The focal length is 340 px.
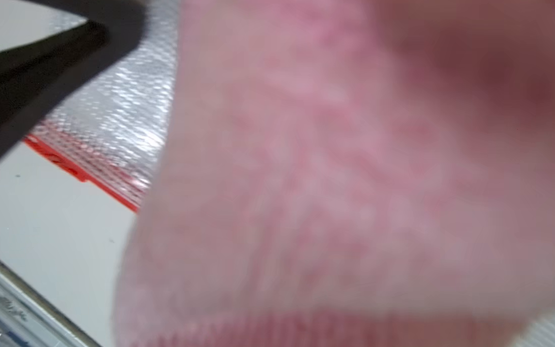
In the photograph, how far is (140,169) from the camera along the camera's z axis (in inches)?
5.66

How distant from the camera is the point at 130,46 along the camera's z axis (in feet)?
0.34

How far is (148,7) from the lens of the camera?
107 millimetres

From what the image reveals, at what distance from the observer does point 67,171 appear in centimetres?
15.8

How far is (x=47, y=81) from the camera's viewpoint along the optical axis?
0.259 feet

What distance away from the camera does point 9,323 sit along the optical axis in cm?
25.1

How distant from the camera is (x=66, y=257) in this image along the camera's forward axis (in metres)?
0.19

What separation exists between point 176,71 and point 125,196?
7.1 centimetres

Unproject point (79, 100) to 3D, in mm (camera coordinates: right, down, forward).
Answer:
(-84, -29, 133)

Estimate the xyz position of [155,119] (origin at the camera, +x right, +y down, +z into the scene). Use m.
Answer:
(-0.049, -0.020, 0.129)

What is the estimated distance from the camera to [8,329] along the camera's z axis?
255 mm

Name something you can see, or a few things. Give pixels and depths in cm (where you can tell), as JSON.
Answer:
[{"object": "bag", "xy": [117, 108], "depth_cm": 13.1}, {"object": "cloth", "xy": [366, 170]}]
